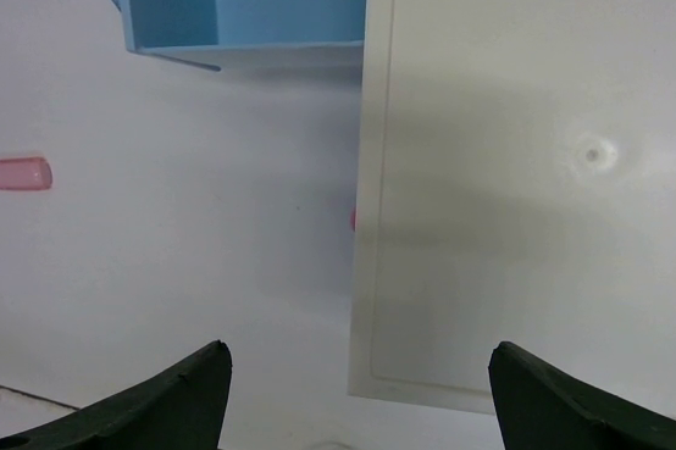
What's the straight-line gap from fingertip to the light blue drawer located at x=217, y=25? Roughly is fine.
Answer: I estimate 22 cm.
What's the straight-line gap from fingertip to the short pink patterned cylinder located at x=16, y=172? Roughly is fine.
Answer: I estimate 39 cm.
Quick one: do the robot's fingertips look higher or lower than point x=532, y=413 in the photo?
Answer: In the photo, the robot's fingertips appear higher than point x=532, y=413.
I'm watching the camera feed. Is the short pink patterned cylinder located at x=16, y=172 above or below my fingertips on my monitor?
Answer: The short pink patterned cylinder located at x=16, y=172 appears above the fingertips in the picture.
